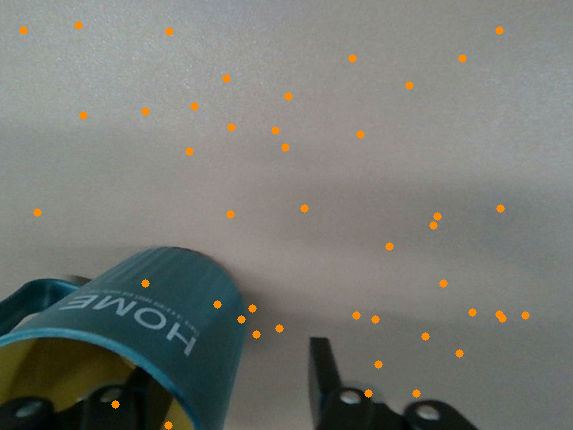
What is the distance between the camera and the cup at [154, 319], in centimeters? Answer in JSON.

{"answer_cm": 13.1}

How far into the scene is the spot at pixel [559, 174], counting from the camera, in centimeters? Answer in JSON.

{"answer_cm": 18.5}

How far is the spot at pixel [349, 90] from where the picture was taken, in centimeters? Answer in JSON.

{"answer_cm": 18.3}

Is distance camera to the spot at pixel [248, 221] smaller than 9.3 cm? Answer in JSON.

{"answer": false}

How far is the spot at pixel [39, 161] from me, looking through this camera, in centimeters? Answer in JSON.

{"answer_cm": 19.7}

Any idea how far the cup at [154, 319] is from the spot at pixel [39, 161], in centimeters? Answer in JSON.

{"answer_cm": 11.6}

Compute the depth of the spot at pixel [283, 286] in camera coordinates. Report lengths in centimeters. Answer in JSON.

{"answer_cm": 20.2}

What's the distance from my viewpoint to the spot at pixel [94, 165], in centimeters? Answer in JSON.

{"answer_cm": 19.5}

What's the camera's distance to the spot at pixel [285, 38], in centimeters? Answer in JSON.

{"answer_cm": 18.0}

